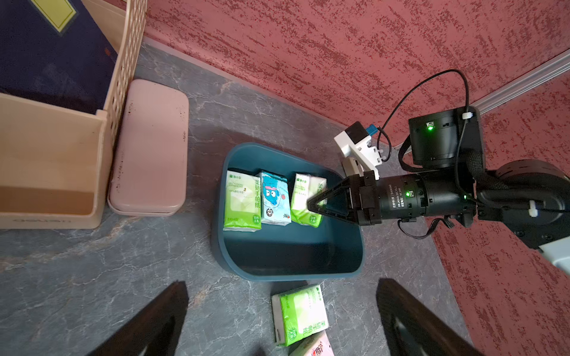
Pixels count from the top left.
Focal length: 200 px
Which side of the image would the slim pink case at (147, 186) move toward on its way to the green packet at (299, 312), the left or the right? right
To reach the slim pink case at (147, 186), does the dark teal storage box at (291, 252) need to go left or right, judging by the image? left
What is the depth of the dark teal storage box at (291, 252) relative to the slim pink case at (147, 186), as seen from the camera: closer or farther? farther
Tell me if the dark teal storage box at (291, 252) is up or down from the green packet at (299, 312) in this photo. up
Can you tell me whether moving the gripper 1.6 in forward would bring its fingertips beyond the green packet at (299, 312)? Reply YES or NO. NO.
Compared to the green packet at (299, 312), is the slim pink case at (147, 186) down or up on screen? up
